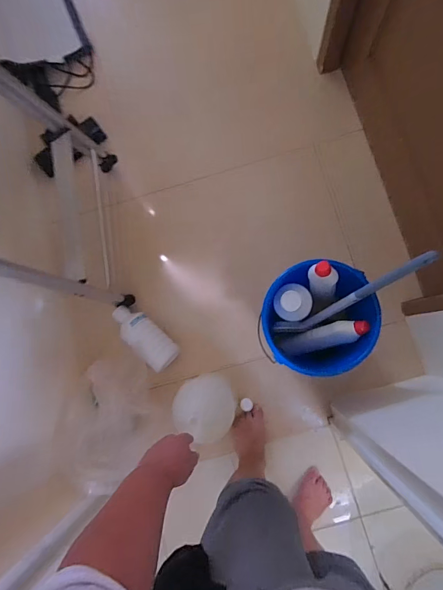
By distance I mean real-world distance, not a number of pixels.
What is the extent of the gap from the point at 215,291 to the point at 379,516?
31.12 inches

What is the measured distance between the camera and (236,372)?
3.296ft

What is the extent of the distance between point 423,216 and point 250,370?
0.64 m

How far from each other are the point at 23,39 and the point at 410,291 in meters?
1.41

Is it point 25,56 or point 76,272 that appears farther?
point 25,56

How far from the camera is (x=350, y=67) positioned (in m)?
1.04

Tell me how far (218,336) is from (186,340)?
0.11 meters

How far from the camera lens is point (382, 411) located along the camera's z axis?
83.6cm

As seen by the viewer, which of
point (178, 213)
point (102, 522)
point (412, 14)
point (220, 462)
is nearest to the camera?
point (102, 522)

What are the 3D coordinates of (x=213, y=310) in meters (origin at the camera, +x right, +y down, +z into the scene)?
(-0.025, 0.049, 1.161)

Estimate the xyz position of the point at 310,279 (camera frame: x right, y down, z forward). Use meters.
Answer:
(0.209, -0.035, 0.831)

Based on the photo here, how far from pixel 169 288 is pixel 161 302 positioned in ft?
0.17

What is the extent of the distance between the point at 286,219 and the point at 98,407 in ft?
2.55

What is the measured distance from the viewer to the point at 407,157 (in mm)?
974

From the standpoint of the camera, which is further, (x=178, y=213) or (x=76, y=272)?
(x=178, y=213)

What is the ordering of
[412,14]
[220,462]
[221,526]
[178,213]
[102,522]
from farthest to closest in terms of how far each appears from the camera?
1. [178,213]
2. [220,462]
3. [412,14]
4. [221,526]
5. [102,522]

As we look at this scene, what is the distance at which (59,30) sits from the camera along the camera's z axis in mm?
1152

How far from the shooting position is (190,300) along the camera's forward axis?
1143mm

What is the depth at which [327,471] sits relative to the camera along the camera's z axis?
996mm

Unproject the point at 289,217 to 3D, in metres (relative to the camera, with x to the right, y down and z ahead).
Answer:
(0.220, -0.249, 1.140)

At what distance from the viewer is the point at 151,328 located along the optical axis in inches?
40.19

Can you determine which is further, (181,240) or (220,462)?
(181,240)

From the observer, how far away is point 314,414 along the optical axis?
101.3 centimetres
